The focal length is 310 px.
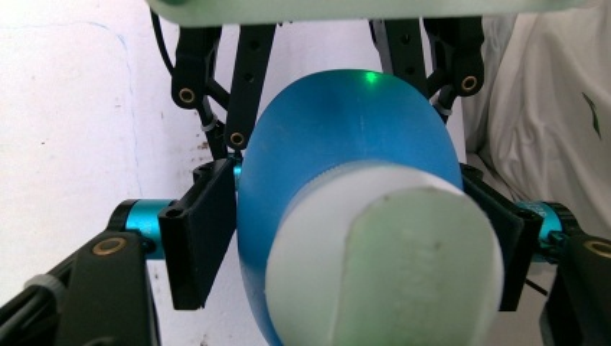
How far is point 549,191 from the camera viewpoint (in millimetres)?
368

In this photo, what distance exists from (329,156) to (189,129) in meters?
0.243

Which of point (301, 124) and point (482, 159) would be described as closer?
point (301, 124)

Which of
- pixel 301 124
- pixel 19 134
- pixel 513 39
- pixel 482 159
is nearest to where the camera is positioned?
pixel 301 124

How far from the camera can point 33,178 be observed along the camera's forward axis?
0.272m

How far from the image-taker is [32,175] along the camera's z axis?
10.70 inches

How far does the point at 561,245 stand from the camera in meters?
0.069

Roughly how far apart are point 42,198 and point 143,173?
0.293 ft

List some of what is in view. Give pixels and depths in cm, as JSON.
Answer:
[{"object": "cap", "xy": [386, 265], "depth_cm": 5.7}]

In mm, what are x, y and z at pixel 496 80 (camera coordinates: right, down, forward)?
(246, -121, 401)

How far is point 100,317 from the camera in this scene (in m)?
0.049

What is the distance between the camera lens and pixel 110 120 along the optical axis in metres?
0.275

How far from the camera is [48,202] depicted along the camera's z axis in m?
0.273

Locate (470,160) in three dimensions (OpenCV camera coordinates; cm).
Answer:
(24.2, -1.8, 45.7)

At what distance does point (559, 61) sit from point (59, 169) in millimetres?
542

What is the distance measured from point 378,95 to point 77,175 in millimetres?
299

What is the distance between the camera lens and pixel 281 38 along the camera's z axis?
0.927 feet

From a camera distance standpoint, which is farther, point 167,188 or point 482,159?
point 482,159
